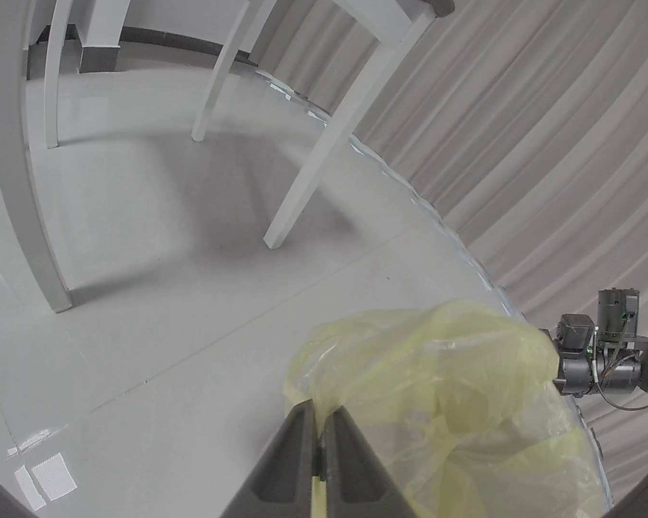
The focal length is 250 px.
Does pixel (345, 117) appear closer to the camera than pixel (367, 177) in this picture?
Yep.
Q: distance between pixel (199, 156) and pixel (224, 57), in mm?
228 mm.
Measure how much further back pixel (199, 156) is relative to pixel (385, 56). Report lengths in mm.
273 mm.
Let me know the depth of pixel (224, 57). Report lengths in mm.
425 mm.
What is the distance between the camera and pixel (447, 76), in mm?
1018 mm.
